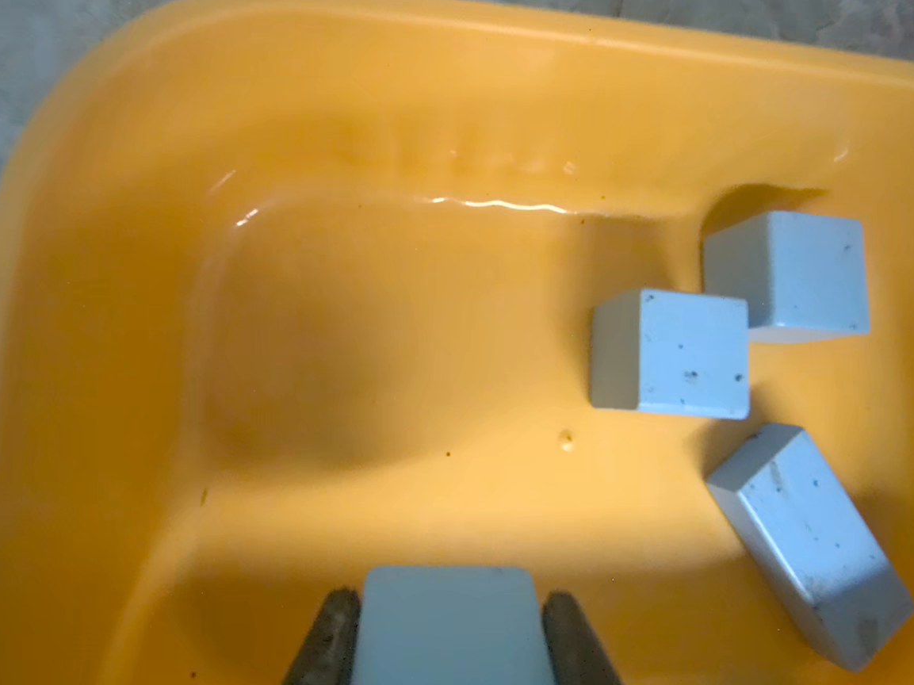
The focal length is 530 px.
Viewed from the camera, which direction does the long brick at x=813, y=547 move if it trades places with the held cube at x=449, y=654: left or right? -> left
To guide a person at the camera from the held cube at x=449, y=654 to the long brick at x=813, y=547, do I say go left or right? -> right
